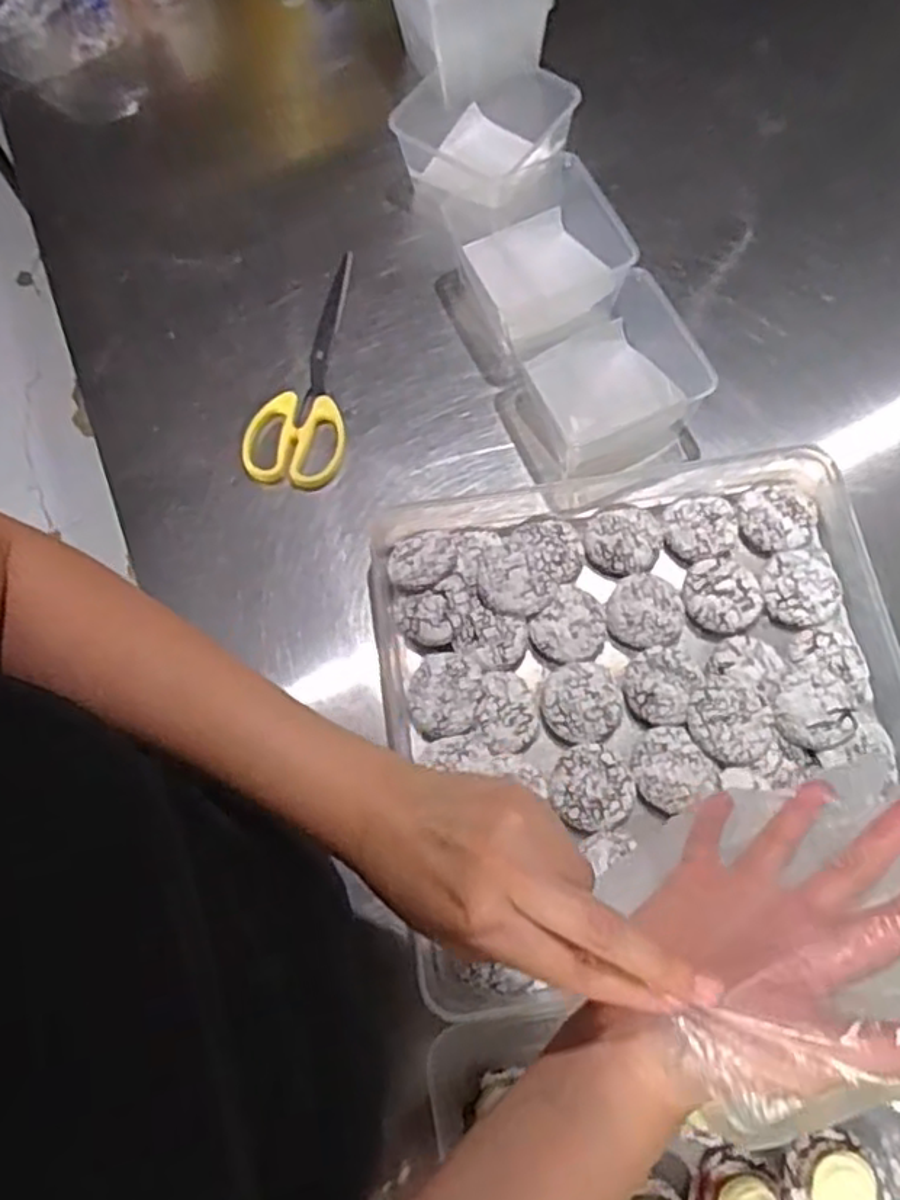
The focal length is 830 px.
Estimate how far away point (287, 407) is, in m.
0.605
